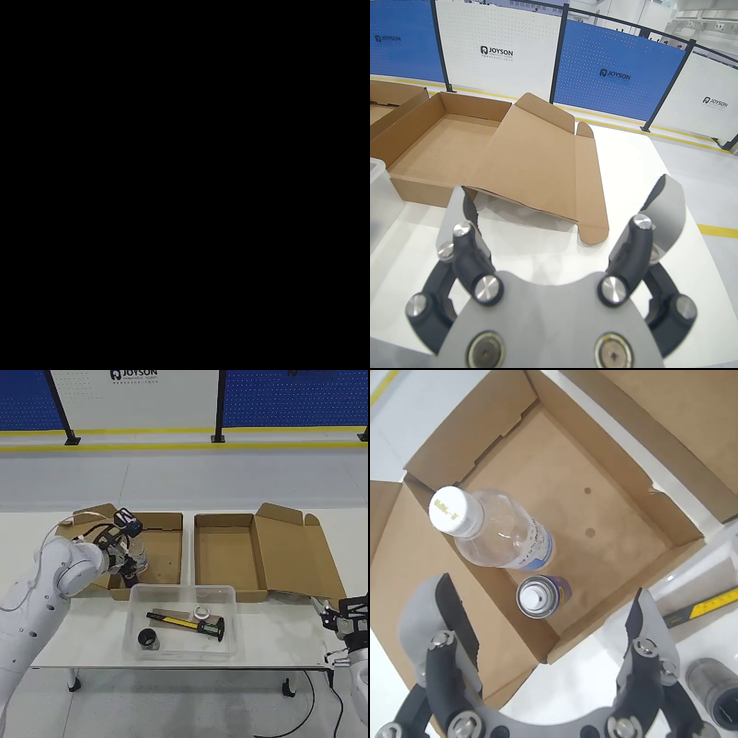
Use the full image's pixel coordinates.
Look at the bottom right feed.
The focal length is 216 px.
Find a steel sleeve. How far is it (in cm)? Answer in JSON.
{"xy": [724, 694], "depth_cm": 19.5}
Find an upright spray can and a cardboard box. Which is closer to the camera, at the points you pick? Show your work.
Upright spray can: pixel (538, 603), depth: about 19.8 cm
Cardboard box: pixel (576, 472), depth: about 29.4 cm
Comparison: 19.8 < 29.4
Closer to the camera: upright spray can
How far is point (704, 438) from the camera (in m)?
0.254
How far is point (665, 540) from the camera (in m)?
0.269
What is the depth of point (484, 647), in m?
0.277
